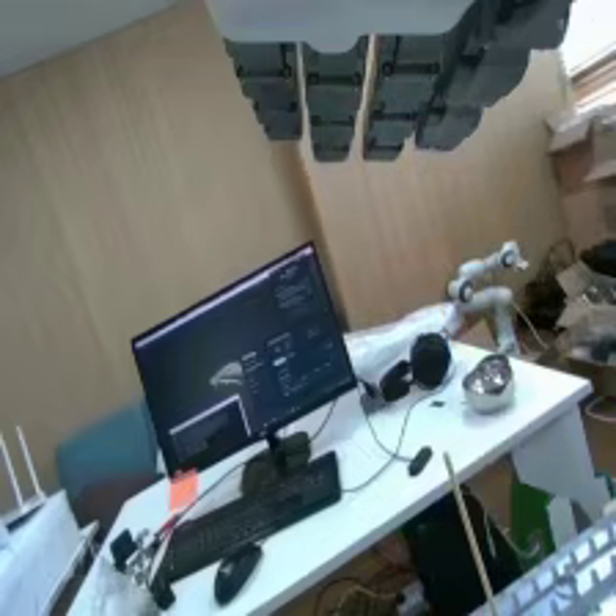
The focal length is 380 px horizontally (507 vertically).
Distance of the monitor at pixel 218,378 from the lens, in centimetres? 101.5
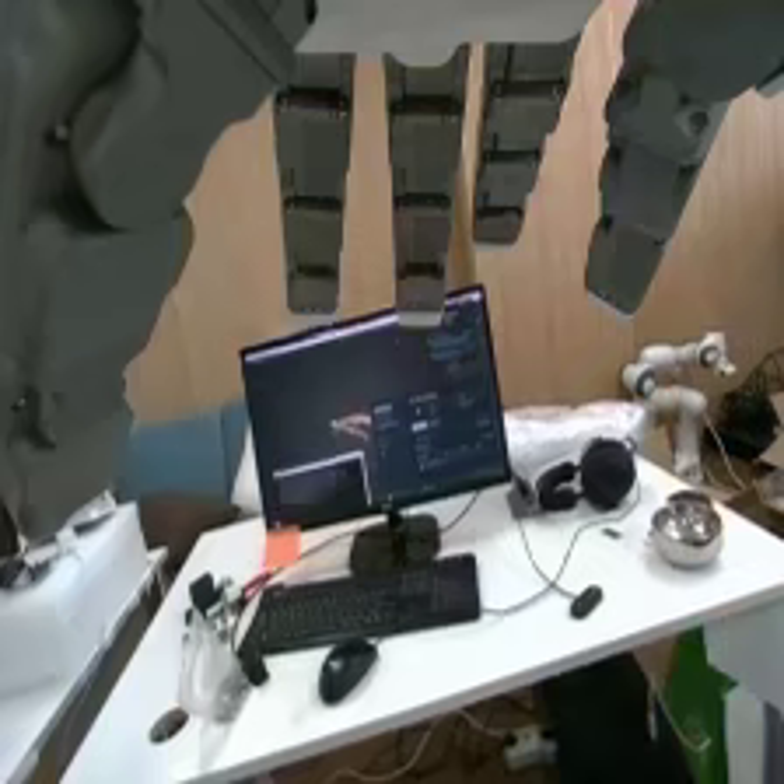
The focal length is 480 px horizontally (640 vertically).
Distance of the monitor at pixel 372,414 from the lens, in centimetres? 103.3
